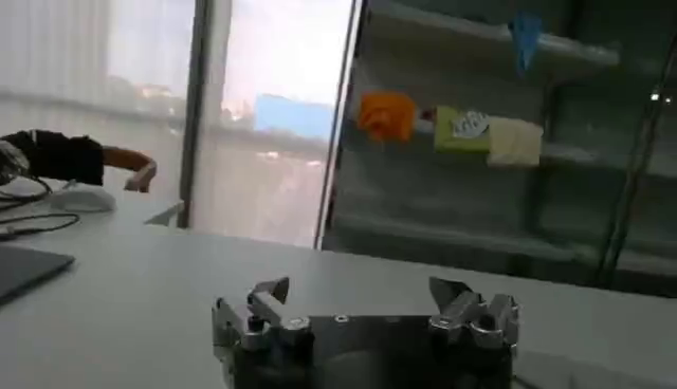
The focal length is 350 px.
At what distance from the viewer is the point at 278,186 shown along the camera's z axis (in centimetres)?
175.6

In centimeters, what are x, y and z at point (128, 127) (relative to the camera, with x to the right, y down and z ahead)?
(-104.3, -35.3, 171.2)

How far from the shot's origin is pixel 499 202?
159.8 centimetres

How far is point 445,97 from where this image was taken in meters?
1.534

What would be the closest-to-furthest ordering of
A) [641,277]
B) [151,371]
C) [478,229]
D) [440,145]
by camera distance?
1. [151,371]
2. [440,145]
3. [478,229]
4. [641,277]

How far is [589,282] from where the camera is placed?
1.233 m

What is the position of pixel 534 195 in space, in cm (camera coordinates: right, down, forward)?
(88.3, -1.8, 157.1)

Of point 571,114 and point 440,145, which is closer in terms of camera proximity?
point 440,145

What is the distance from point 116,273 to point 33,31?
1.850 m

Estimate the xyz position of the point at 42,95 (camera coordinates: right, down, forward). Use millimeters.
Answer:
(-1427, -497, 1665)

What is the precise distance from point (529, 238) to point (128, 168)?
1742mm

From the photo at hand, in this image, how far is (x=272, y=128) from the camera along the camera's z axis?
1.712m

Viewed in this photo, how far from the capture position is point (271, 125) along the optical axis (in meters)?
1.710

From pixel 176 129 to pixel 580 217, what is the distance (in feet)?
6.364

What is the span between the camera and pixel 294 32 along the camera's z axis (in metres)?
1.637

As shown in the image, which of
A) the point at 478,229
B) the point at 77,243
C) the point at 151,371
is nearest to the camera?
the point at 151,371

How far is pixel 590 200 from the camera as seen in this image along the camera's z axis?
1523 mm

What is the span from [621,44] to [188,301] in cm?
193.8

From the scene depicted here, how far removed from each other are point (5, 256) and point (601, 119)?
1929 millimetres

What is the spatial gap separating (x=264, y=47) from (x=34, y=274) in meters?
1.500

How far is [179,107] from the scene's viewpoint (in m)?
1.700

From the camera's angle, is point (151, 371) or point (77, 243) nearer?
point (151, 371)

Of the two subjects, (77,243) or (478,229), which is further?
(478,229)
